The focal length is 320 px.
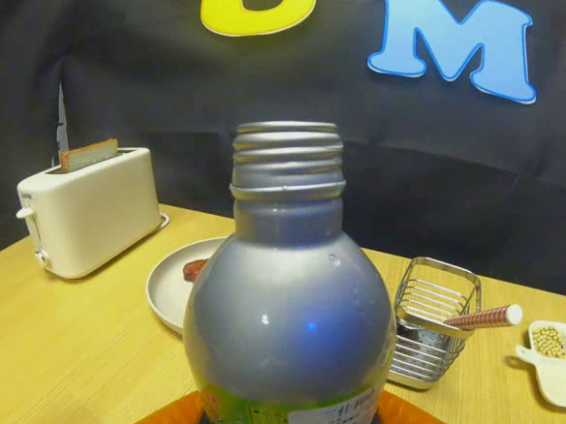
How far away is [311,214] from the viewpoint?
0.076m

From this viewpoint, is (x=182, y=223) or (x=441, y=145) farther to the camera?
(x=182, y=223)

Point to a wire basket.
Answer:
(433,320)

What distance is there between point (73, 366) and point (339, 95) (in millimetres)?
622

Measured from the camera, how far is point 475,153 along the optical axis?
47.7cm

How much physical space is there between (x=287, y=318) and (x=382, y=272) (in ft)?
1.248

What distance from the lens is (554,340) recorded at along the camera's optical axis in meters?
0.241

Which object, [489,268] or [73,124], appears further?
[73,124]

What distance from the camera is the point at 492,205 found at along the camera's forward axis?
0.484m

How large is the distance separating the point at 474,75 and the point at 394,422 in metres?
0.592

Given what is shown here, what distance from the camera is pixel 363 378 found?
0.222 ft

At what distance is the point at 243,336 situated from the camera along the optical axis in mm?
67

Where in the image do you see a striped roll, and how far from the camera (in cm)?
(486, 318), 15.8 cm

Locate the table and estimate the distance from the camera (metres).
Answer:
(55, 359), 0.251 metres

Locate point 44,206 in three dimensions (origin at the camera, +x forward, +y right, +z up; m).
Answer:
(0.346, -0.326, 0.027)

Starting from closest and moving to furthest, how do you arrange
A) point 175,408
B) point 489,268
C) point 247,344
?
point 247,344
point 175,408
point 489,268

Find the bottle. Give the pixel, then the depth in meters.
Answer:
(287,329), 0.065 meters

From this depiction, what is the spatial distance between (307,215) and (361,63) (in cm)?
56.3

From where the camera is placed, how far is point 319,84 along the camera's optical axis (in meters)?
0.560

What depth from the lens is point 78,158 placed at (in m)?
0.428

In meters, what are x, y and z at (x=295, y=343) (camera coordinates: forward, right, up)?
(0.064, 0.003, -0.033)

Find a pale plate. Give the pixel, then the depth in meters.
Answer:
(174, 287), 0.372 meters

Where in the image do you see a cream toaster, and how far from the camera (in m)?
(94, 210), 0.412 m
